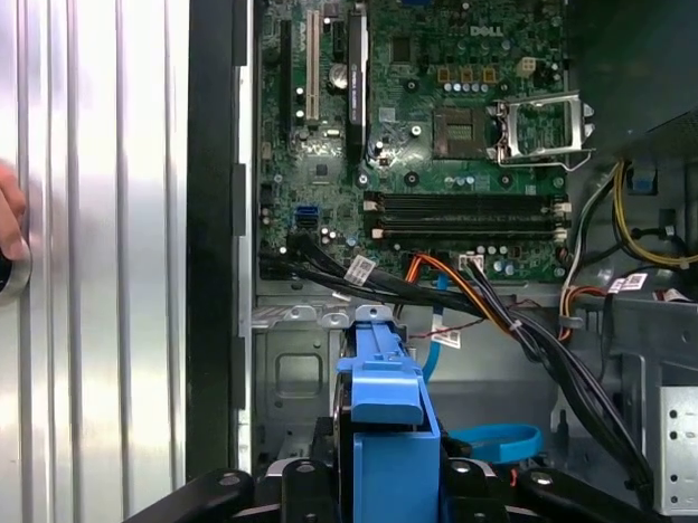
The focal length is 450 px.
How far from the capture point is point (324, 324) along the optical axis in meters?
0.206

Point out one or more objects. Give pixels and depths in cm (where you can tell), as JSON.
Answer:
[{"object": "blue carrier", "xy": [388, 425], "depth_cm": 11.2}, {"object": "blue flat cable", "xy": [497, 444]}]

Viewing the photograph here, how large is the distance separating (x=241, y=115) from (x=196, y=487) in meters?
0.152

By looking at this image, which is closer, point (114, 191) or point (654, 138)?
point (654, 138)

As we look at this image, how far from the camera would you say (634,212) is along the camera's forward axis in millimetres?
369

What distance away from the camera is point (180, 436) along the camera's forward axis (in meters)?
0.359

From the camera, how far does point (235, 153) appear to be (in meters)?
0.195

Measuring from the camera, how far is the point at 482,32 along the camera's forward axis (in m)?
0.359

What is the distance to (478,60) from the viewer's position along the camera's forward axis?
0.358m

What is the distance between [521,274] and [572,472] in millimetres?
162

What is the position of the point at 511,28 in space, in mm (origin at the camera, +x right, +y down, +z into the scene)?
(132, -189, 359)

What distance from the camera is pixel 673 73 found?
10.07 inches

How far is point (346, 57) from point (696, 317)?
289 mm

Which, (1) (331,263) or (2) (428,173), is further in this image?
(2) (428,173)

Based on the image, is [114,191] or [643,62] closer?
[643,62]

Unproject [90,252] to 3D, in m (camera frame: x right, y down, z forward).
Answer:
(-0.213, -0.008, 0.361)

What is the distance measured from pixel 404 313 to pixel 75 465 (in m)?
0.297

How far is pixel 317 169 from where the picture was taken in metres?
0.348
